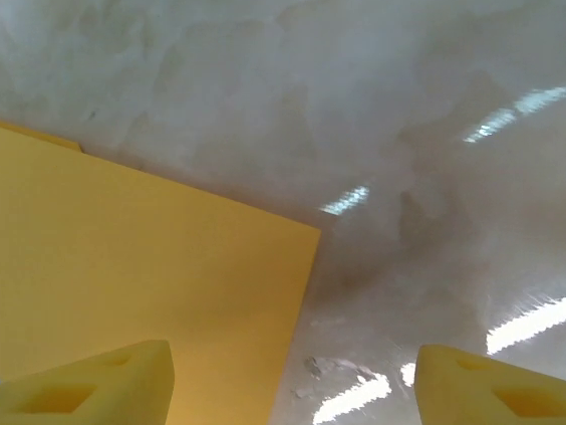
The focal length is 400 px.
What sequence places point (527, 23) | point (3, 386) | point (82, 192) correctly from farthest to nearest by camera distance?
point (82, 192)
point (527, 23)
point (3, 386)

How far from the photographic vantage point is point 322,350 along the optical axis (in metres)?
0.13

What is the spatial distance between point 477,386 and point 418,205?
0.184 ft

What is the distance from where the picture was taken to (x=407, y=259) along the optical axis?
0.380 ft

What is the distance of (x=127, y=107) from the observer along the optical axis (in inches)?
5.30

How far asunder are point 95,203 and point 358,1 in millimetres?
103

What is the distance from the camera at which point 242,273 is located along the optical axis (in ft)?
0.40

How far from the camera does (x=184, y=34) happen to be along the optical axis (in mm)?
127

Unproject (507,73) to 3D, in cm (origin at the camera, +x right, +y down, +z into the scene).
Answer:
(6.0, -3.7, 10.4)

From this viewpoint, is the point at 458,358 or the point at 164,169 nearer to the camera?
the point at 458,358

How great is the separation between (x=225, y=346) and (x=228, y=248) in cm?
3.2

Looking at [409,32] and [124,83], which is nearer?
[409,32]

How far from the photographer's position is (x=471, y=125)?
0.353 ft

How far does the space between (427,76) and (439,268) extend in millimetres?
55

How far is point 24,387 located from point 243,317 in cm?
6.4

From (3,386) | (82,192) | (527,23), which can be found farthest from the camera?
(82,192)

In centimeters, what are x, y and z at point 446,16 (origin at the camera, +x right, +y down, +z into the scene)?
(4.4, -5.3, 10.6)

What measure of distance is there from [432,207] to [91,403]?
0.09 metres

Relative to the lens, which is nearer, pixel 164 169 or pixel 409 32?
pixel 409 32

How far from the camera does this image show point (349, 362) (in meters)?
0.12

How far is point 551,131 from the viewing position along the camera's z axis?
0.337 ft

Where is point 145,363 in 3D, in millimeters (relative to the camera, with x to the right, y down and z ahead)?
(-28, 30, 79)

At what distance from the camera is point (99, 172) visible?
13.0cm
